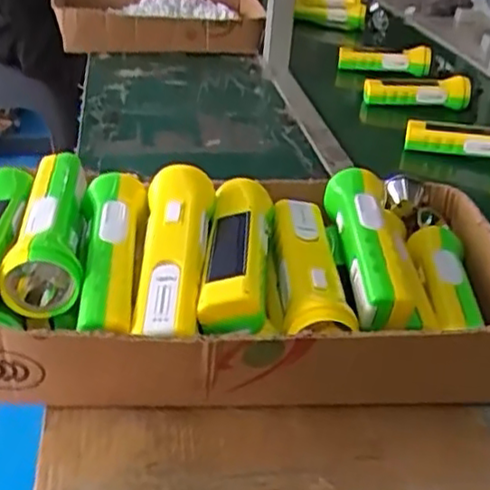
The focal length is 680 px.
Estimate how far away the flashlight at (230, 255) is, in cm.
49.8
